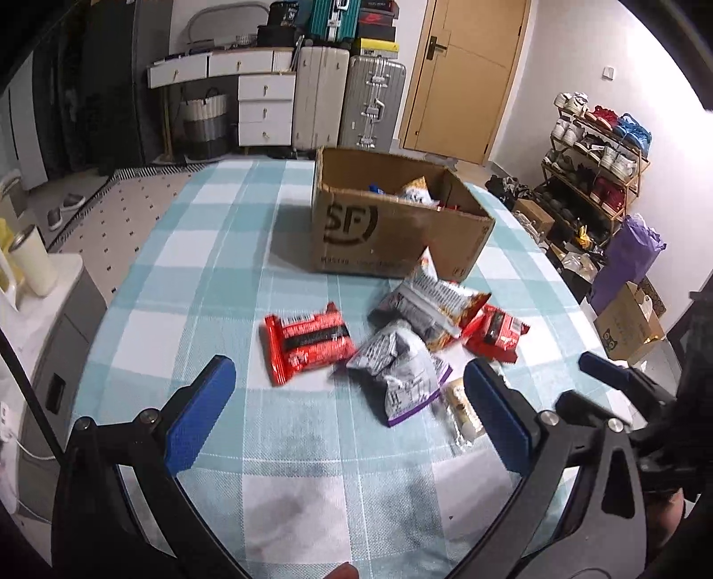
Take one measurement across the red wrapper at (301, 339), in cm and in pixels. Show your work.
Physical span: about 8.3 cm
Edge pixels: (269, 352), (344, 322)
Span in pixels = sqrt((344 - 269)^2 + (352 - 322)^2) = 81 px
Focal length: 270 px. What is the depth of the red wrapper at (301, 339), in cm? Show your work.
Depth = focal length * physical span / span in pixels = 270 * 8.3 / 81 = 27.7 cm
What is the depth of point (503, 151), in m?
2.490
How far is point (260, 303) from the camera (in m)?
0.325
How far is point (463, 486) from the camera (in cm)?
19.7
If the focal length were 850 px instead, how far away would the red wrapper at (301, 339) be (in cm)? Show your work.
Depth = focal length * physical span / span in pixels = 850 * 8.3 / 81 = 87.1 cm
